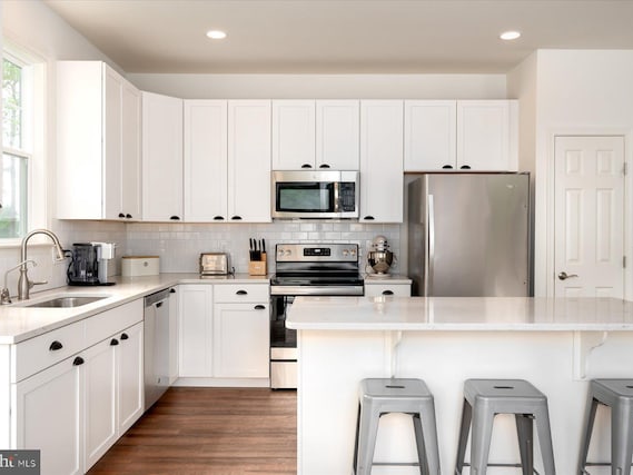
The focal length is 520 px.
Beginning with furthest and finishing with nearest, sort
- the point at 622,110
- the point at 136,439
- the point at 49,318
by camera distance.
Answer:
1. the point at 622,110
2. the point at 136,439
3. the point at 49,318

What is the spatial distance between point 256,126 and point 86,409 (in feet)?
8.96

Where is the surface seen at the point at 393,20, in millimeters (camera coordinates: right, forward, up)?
(524, 3560, 1479)

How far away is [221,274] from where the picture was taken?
4.60 metres

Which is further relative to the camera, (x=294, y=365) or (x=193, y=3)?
(x=294, y=365)

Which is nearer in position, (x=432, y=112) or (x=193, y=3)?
(x=193, y=3)

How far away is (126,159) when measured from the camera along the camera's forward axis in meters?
3.96

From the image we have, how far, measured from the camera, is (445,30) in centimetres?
373

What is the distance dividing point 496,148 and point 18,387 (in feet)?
12.9

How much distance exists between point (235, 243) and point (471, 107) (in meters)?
2.42

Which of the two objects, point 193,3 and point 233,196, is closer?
point 193,3

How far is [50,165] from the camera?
3.42m

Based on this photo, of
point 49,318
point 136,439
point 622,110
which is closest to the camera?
point 49,318

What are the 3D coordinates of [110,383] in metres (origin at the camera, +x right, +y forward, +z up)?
(-1.13, 2.87, -0.80)

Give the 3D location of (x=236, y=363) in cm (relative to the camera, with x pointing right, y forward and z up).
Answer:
(-65, 424, -102)

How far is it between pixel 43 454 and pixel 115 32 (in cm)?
294

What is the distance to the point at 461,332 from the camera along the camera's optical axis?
242 cm

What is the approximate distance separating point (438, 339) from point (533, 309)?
1.59ft

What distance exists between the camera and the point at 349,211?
446cm

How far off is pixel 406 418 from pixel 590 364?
35.4 inches

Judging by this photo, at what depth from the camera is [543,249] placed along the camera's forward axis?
418 cm

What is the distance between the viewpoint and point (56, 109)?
11.4ft

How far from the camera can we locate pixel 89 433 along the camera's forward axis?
8.55 feet
